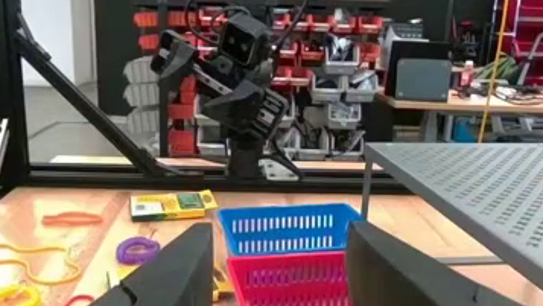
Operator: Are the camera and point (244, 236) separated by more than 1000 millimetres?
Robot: no
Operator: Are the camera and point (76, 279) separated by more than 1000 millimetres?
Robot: no
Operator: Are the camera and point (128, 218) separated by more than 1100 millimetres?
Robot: no
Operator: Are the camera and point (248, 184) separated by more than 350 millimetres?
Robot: yes
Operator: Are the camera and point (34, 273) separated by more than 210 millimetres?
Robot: yes
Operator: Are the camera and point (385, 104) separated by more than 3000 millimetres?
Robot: no
